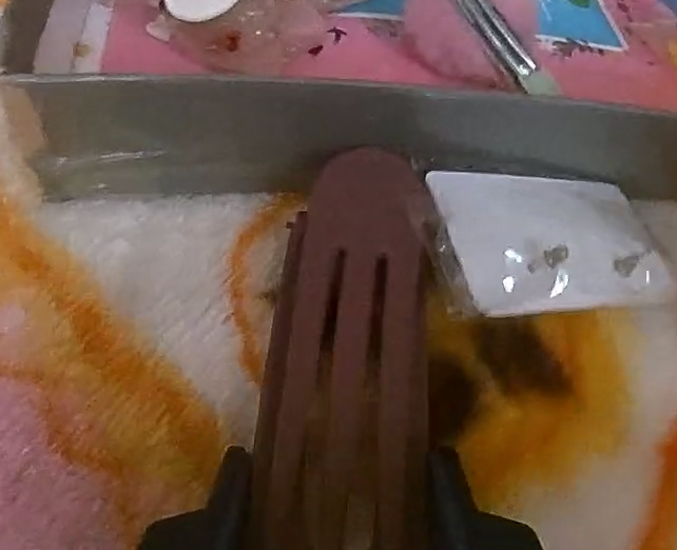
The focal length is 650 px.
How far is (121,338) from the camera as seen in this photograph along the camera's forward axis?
131 mm

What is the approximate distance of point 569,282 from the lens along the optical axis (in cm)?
13.4

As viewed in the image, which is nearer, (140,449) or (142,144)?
(140,449)

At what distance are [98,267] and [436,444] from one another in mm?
84

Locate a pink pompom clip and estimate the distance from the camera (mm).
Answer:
(476, 28), 173 mm

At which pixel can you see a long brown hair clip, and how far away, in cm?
[346,413], 11.5 cm

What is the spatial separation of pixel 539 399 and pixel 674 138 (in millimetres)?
83

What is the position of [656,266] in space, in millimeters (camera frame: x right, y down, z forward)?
(83, -3, 155)

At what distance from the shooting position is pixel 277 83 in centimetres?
12.9

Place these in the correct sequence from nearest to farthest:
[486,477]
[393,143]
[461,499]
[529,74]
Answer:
1. [461,499]
2. [486,477]
3. [393,143]
4. [529,74]

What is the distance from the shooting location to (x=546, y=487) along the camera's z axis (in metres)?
0.12

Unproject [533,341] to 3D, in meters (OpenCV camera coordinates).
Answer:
(0.044, 0.015, 0.142)

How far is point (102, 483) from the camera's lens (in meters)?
0.11

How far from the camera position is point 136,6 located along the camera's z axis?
0.637 ft

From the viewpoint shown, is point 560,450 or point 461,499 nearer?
point 461,499

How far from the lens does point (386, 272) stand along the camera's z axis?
0.13 metres

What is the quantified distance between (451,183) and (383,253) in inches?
0.96

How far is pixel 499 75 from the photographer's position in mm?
180

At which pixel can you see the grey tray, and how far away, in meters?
(444,155), 0.153 meters

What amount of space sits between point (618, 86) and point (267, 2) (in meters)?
0.13
